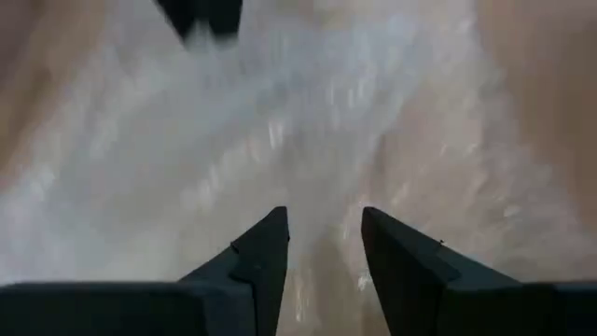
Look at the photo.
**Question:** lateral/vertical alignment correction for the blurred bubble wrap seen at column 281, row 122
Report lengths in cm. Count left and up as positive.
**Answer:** [2.1, 2.3]

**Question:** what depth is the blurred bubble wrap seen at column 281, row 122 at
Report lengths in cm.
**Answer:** 16.8

